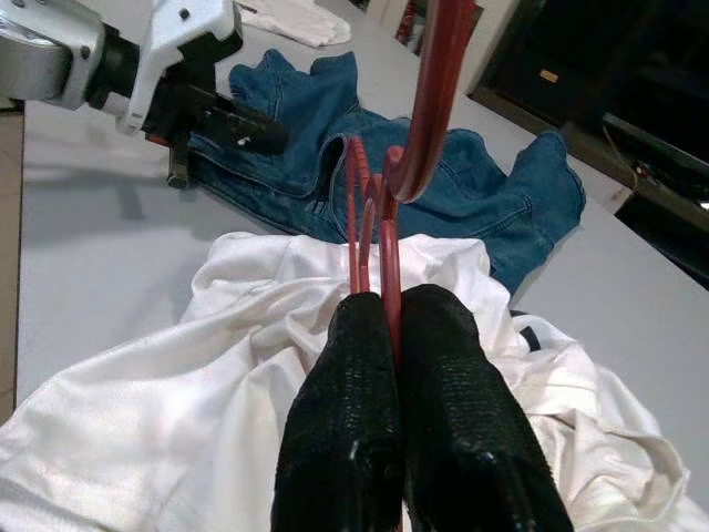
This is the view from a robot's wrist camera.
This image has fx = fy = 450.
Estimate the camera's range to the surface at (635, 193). 122.8 cm
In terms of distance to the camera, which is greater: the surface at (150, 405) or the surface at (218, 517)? The surface at (150, 405)
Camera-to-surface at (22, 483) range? 16.4 cm
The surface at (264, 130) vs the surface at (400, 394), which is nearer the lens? The surface at (400, 394)
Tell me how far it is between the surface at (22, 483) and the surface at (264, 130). 23.6 cm
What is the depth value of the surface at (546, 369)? 25.5 cm
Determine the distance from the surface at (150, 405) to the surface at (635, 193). 136.9 cm
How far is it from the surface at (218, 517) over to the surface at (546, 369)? 18.6 cm
